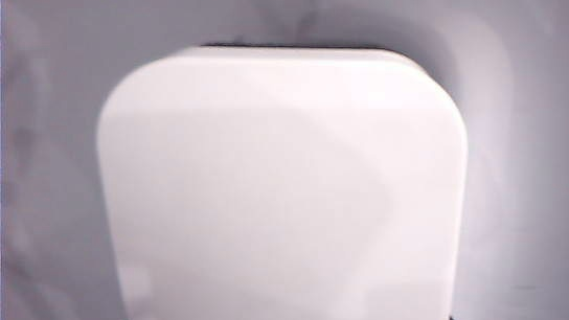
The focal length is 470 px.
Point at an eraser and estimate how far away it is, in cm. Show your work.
Position in the image: (283, 213)
Opposite edges: (109, 224), (460, 224)
Apparent span = 460 - 109 = 351 px
Actual span ≈ 6.2 cm
Distance = focal length × actual span / apparent span = 470 × 6.2 / 351 = 8.3 cm
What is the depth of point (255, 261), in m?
0.09
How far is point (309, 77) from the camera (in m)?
0.07
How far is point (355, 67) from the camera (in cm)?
7.3
